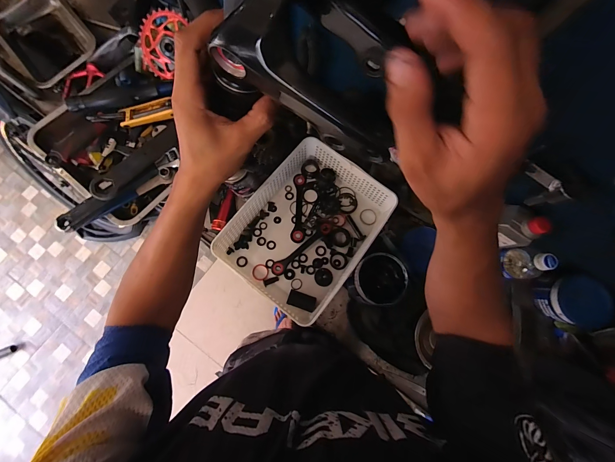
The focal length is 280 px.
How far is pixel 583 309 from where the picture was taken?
587 mm

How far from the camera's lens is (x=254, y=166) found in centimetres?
59.5

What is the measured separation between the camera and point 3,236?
1.47 m

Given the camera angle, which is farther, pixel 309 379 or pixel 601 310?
pixel 601 310

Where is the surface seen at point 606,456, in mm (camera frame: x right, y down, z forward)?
(521, 392, 494)

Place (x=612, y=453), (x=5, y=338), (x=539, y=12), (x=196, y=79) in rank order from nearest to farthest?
1. (x=196, y=79)
2. (x=539, y=12)
3. (x=612, y=453)
4. (x=5, y=338)

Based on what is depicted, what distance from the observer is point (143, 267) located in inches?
12.87

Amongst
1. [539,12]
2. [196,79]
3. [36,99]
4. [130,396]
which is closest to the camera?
[196,79]

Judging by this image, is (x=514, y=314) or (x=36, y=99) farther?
(x=36, y=99)

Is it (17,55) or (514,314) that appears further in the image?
(17,55)

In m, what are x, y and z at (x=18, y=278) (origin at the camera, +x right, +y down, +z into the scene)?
(-1.458, 0.237, 1.429)

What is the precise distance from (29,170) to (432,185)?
1.84m

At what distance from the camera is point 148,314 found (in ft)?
1.13

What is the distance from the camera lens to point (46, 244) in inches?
57.42

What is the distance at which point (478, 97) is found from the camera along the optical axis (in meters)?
0.15

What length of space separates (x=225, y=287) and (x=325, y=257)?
38.72 inches

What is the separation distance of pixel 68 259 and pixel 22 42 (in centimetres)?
108.2

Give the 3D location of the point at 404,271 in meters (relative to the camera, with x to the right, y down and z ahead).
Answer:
(0.193, 0.080, 0.563)

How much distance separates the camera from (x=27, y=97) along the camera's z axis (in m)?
0.71

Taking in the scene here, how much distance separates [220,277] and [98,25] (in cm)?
106.2

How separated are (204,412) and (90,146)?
591 millimetres

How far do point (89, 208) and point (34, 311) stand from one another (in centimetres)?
133.8

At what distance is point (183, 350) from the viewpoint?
5.029 ft
